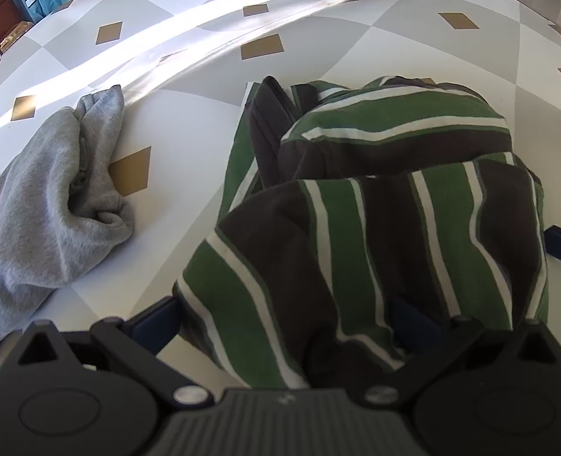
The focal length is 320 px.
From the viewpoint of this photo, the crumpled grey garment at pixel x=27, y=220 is 176mm away.
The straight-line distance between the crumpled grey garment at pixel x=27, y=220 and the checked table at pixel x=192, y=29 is 416mm.
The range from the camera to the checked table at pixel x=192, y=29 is 441mm.
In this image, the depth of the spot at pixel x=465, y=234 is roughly 138mm.
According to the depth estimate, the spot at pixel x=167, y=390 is 62mm from the camera.
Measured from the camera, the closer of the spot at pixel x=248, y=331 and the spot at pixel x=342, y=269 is the spot at pixel x=248, y=331.
